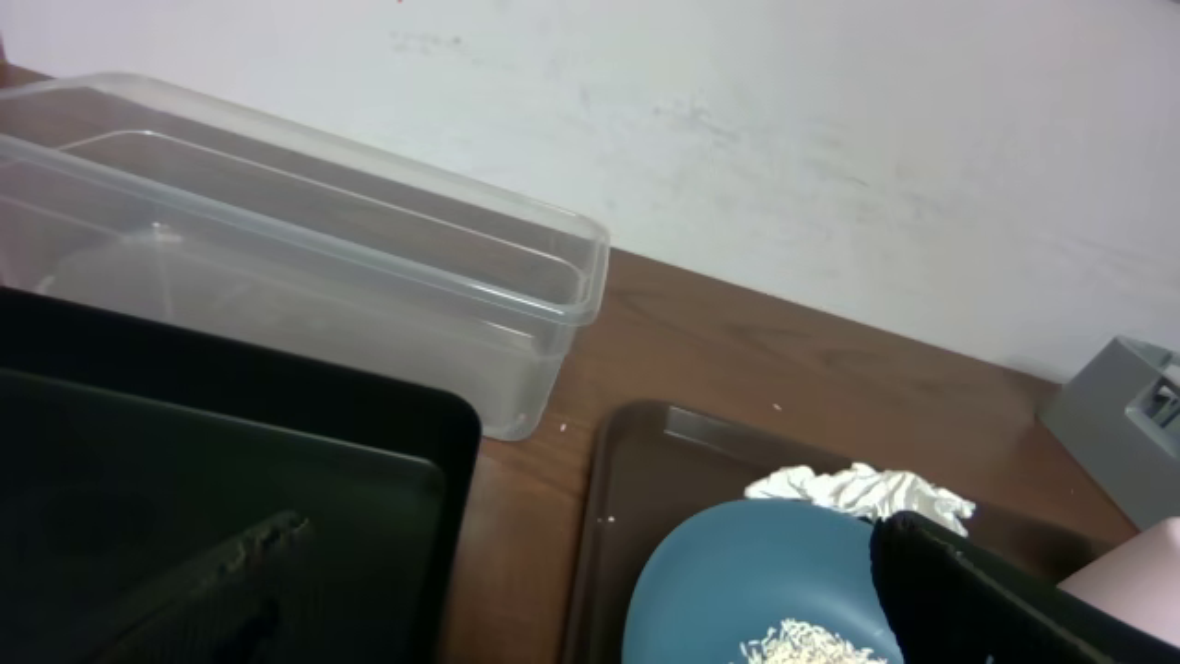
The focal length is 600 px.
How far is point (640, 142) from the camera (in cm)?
57.1
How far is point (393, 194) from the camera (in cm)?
40.7
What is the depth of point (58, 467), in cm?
25.1
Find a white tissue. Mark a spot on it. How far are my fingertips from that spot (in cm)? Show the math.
Where the fingertips would meet: at (588, 545), depth ~ 9.5 cm
White tissue: at (861, 491), depth ~ 35.5 cm
Ahead = object depth - fingertip depth = 35.5 - 9.5 = 26.0 cm
Right of the fingertips ~ 16.0 cm
Down from the fingertips ~ 6.0 cm
Total distance = sqrt(ahead**2 + right**2 + down**2) = sqrt(26.0**2 + 16.0**2 + 6.0**2) = 31.1 cm
